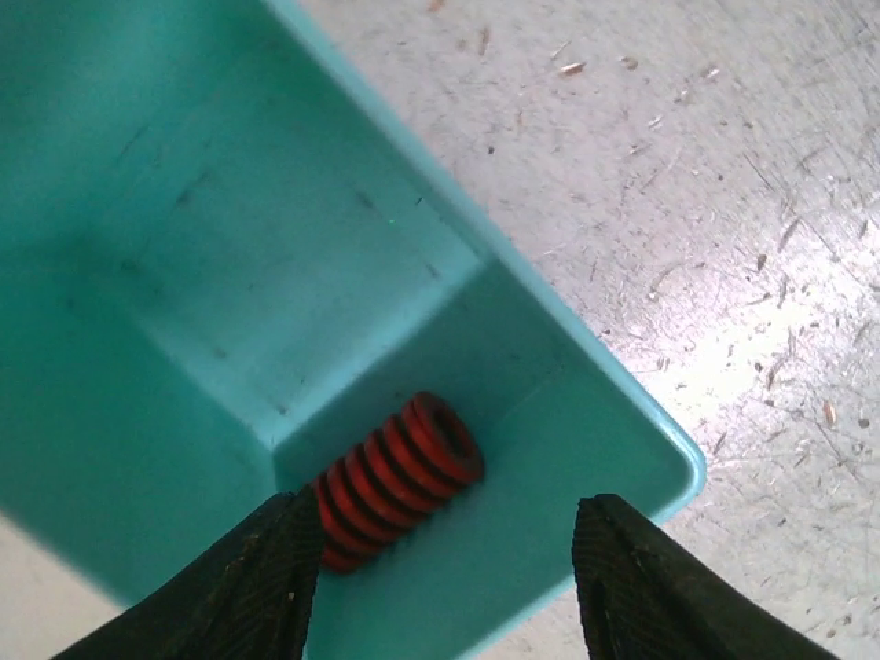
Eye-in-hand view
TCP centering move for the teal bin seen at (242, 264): 6 centimeters to the left, then 2 centimeters up
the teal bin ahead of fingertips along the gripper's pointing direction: 8 centimeters
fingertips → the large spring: 5 centimeters
